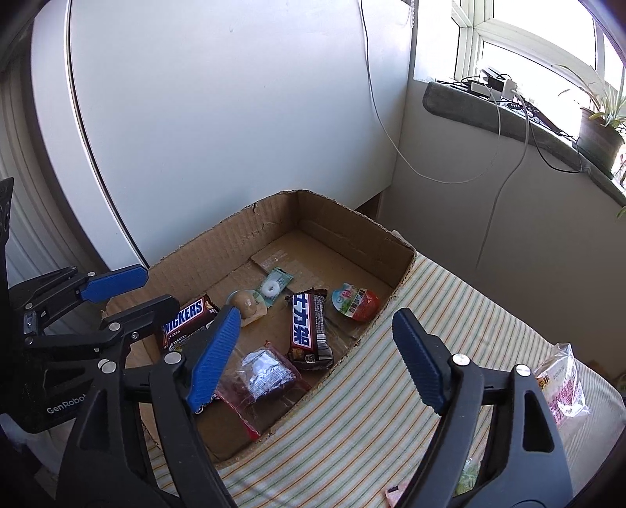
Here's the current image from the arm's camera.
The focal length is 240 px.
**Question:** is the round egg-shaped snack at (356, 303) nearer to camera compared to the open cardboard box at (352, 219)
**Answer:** yep

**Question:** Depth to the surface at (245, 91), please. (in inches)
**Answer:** 9.1 in

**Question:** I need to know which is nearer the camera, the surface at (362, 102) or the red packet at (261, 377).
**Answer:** the red packet at (261, 377)

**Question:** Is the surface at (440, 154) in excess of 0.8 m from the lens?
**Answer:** nope

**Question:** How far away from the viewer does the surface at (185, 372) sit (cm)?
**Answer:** 6.5 cm

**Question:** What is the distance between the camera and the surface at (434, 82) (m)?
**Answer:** 0.415 m

